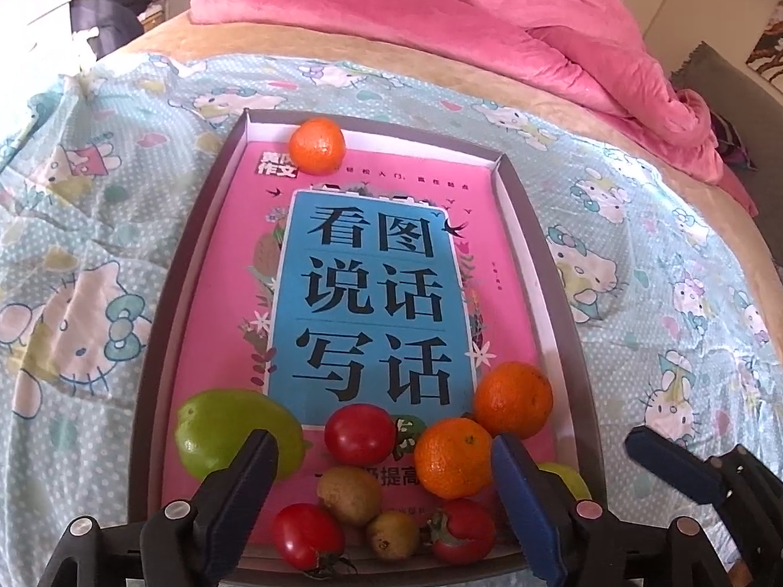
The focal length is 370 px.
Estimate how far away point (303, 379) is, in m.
0.178
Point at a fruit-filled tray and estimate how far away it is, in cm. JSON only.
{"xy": [387, 281], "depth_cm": 21.7}
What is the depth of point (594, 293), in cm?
27.8
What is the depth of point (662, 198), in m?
0.452
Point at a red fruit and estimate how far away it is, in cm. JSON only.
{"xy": [307, 537], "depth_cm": 12.3}
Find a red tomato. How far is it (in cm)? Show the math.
Location: (360, 435)
Edge pixels: (324, 435), (396, 435)
Size in the image = 396 − 324 = 72 px
Real size ≈ 3.1 cm
Distance = focal length × real size ÷ size in the image = 370 × 3.1 ÷ 72 = 15.9 cm
